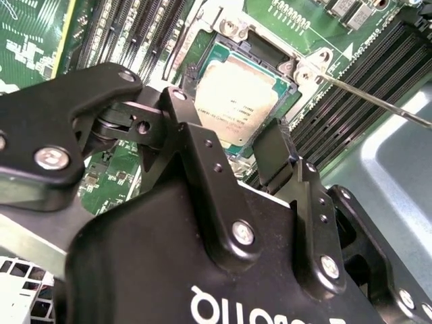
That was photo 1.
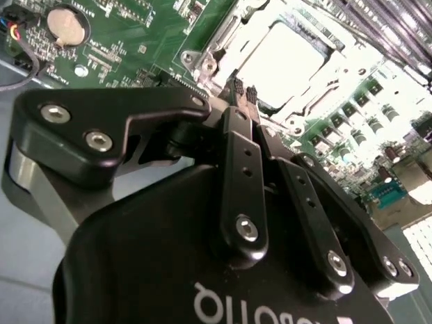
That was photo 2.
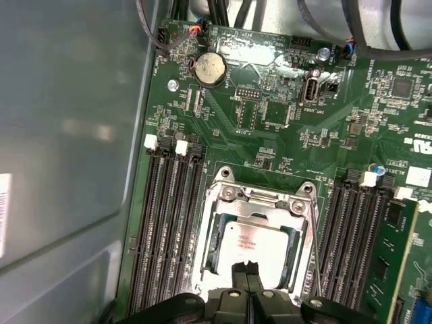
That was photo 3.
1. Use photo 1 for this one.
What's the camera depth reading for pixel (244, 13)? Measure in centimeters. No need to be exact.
approximately 12 cm
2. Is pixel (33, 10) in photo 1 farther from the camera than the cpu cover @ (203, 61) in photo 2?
no
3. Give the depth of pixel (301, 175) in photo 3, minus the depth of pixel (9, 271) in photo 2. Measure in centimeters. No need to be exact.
7 cm
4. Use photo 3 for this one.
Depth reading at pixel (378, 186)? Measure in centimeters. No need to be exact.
approximately 16 cm
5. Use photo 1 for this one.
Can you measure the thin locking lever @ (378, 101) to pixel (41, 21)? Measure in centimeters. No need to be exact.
approximately 15 cm
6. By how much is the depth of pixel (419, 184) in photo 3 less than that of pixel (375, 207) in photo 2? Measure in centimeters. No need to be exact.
8 cm
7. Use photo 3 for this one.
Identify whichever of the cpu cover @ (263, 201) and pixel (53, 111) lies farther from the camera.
the cpu cover @ (263, 201)
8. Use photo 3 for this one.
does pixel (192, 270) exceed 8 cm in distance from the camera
yes
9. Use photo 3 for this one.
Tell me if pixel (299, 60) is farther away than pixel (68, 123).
yes
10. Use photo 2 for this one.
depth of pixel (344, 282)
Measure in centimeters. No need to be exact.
approximately 7 cm
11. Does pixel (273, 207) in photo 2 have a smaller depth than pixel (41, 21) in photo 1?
yes
